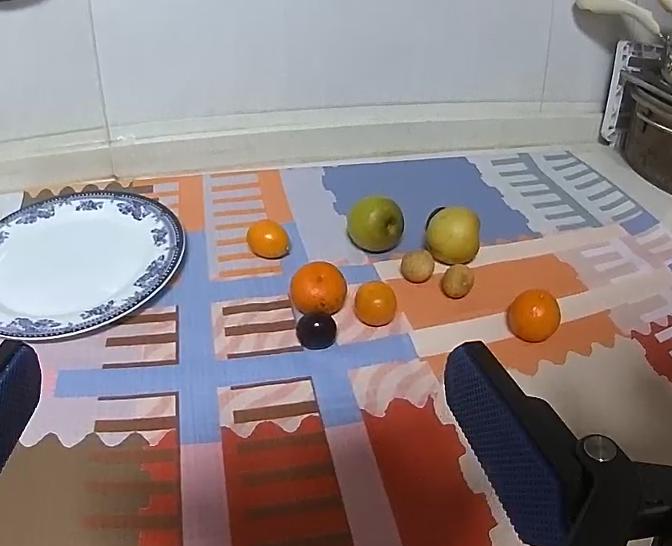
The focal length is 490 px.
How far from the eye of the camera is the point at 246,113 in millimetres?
534

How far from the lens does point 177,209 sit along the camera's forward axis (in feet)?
1.545

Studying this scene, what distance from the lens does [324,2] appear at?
0.479 metres

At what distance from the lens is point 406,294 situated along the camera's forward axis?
392mm

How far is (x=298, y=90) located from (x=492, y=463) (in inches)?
20.19

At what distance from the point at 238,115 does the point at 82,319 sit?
0.310 m

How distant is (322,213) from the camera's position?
48.0 cm

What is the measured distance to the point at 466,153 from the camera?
0.612 metres

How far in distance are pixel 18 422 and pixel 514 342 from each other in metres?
0.332

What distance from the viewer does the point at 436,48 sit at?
54.5 cm

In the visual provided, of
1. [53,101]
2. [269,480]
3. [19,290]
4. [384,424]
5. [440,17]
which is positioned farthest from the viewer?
[440,17]

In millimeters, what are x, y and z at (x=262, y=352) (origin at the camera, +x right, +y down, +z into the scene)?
(-49, 55, 333)

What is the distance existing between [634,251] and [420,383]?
30.2cm

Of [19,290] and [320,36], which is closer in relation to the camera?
[19,290]

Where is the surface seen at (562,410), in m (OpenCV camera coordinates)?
(0.156, 0.095, 0.300)

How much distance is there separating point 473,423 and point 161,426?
0.748ft

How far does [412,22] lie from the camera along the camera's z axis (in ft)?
1.701

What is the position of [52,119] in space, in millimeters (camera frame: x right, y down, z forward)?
(-319, -170, 470)

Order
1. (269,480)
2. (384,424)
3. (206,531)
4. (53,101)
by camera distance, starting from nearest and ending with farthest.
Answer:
(206,531) → (269,480) → (384,424) → (53,101)

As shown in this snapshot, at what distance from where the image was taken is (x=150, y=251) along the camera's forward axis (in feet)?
1.322

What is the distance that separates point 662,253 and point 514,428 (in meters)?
0.484

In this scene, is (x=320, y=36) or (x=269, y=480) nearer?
(x=269, y=480)
